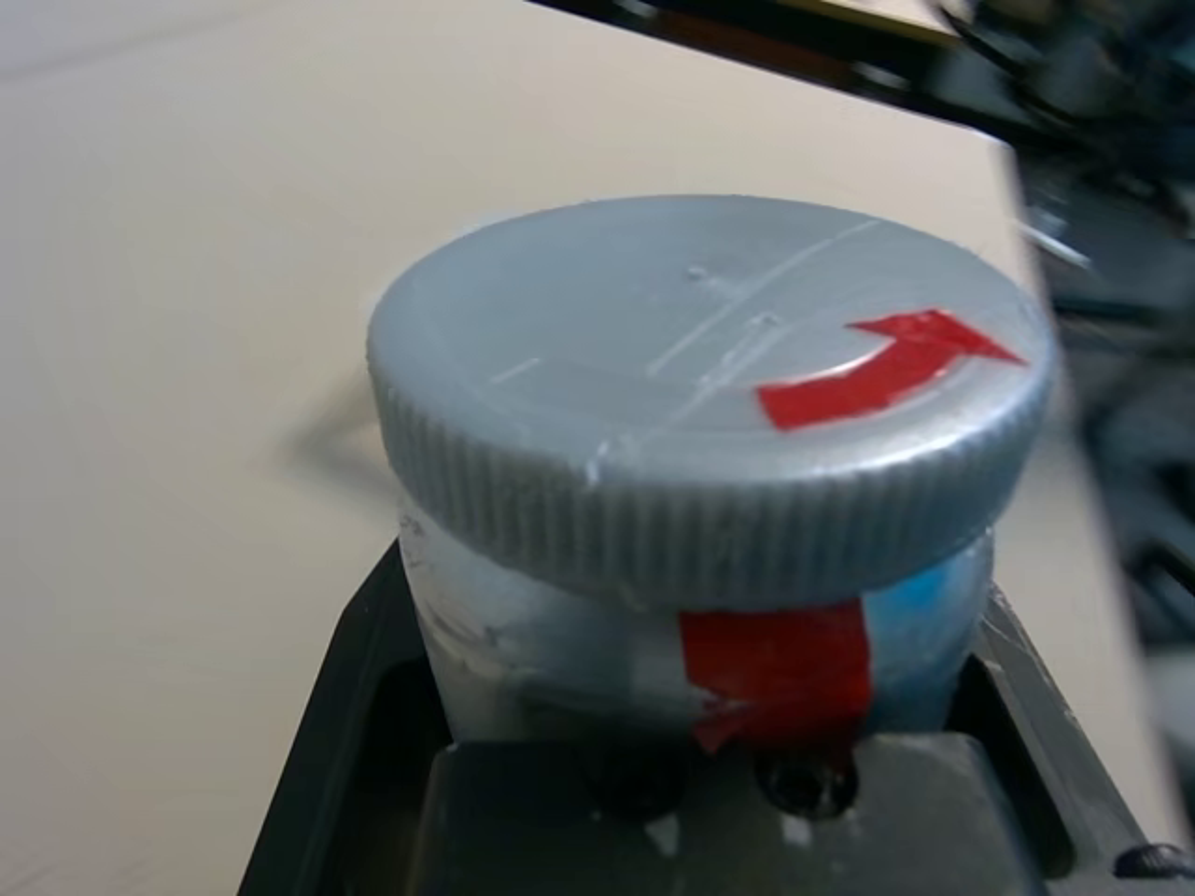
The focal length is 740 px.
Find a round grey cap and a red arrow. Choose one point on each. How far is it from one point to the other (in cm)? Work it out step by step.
Round grey cap: at (695, 402), depth ≈ 5.8 cm
Red arrow: at (930, 336), depth ≈ 6.6 cm
Offset across the image ≈ 2.3 cm
Depth offset = 6.6 - 5.8 = 0.8 cm
Distance = √(offset across the image² + depth offset²) = √(2.3² + 0.8²) = 2.4 cm
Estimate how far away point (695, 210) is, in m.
0.091
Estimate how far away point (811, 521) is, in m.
0.052
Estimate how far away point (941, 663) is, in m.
0.068
